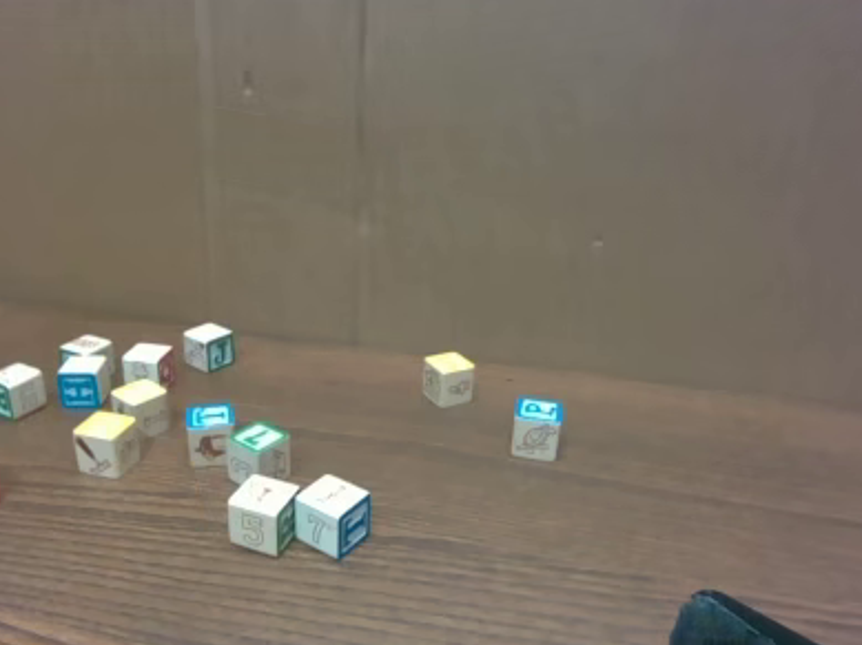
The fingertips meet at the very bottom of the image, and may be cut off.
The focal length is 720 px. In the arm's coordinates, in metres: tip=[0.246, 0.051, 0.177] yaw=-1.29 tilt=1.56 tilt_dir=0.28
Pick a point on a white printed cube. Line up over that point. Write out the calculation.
White printed cube: at (260, 504)
Where the gripper would land: below the image
Offset right in the image: about -0.038 m
Offset up in the image: about 0.251 m
Image right, in the arm's axes = (cos(yaw), sin(yaw)) = (cos(-1.29), sin(-1.29)) = (0.277, -0.961)
Image up, in the arm's axes = (-sin(yaw), cos(yaw)) = (0.961, 0.277)
Move = offset right * image right + offset up * image up = -0.038 * (0.277, -0.961) + 0.251 * (0.961, 0.277) = (0.231, 0.106) m
Target = tip + move = (0.246, 0.051) + (0.231, 0.106) = (0.477, 0.157) m
Length of the move = sqrt(0.231^2 + 0.106^2) = 0.254 m
Lined up before moving (within 0.02 m)? 0.254 >= 0.02, so no
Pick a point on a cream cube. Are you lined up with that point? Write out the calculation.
Cream cube: at (107, 433)
Where the gripper would land: below the image
Offset right in the image: about -0.142 m
Offset up in the image: about 0.323 m
Image right, in the arm's axes = (cos(yaw), sin(yaw)) = (cos(-1.29), sin(-1.29)) = (0.277, -0.961)
Image up, in the arm's axes = (-sin(yaw), cos(yaw)) = (0.961, 0.277)
Move = offset right * image right + offset up * image up = -0.142 * (0.277, -0.961) + 0.323 * (0.961, 0.277) = (0.271, 0.226) m
Target = tip + move = (0.246, 0.051) + (0.271, 0.226) = (0.517, 0.277) m
Length of the move = sqrt(0.271^2 + 0.226^2) = 0.353 m
Lined up (within 0.02 m)? 0.353 >= 0.02, so no
